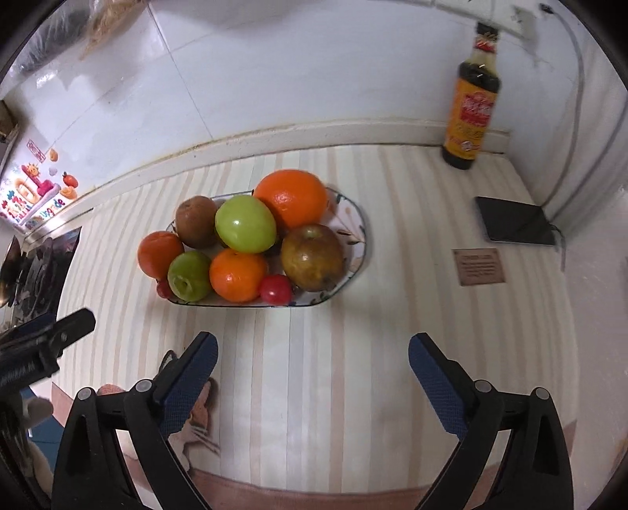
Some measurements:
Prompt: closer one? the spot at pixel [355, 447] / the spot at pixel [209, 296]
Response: The spot at pixel [355, 447] is closer to the camera.

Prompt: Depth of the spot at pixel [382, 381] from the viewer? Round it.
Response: It's about 22 cm away.

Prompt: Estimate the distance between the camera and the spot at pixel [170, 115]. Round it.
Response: That's 29 cm.

